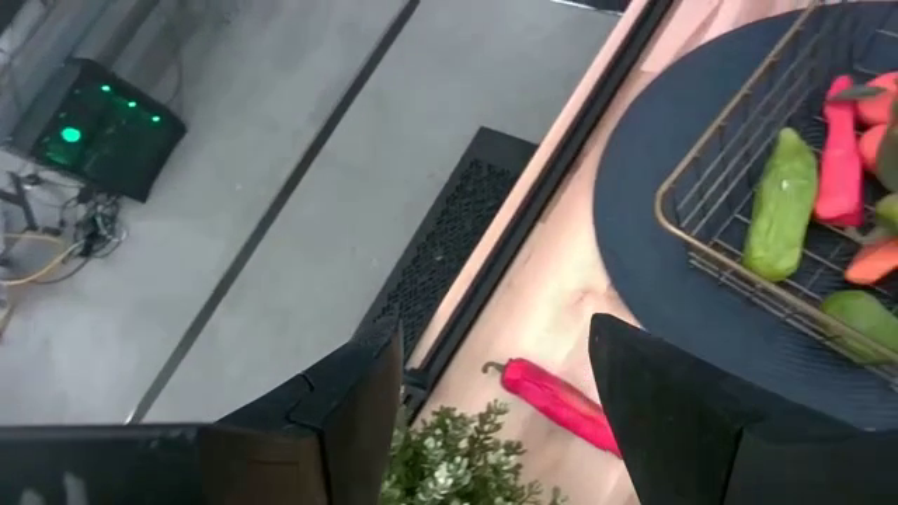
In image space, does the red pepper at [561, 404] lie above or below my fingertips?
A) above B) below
B
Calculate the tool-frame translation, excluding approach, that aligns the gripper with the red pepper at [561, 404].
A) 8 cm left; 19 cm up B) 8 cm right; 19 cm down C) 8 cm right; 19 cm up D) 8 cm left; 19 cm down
B
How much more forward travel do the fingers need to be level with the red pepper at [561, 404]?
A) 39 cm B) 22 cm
B
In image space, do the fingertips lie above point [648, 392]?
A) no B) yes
B
